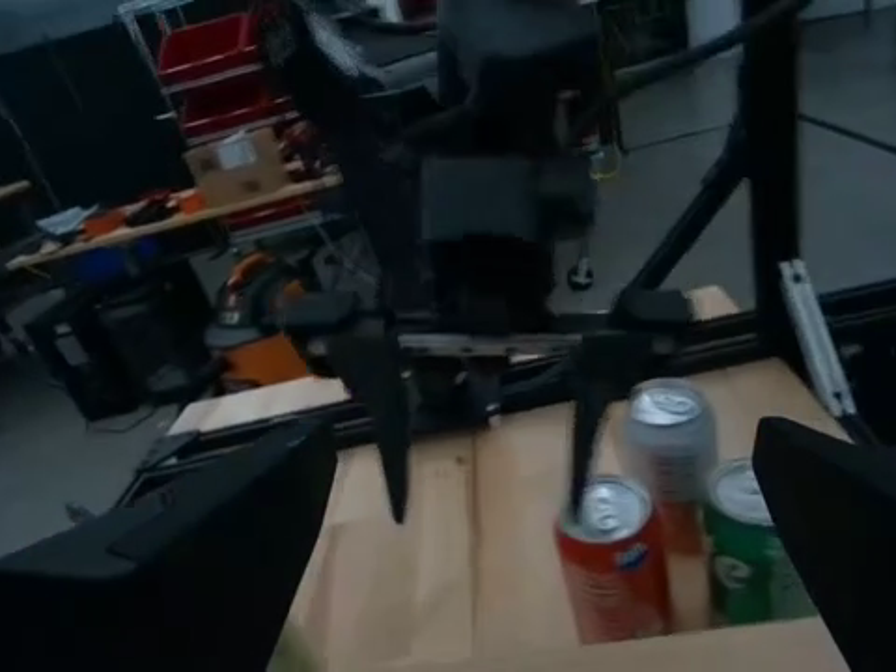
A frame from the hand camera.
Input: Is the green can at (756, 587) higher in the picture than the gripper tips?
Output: No
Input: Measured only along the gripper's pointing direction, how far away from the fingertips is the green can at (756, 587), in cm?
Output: About 16.8 cm
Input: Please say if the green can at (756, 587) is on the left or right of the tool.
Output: Right
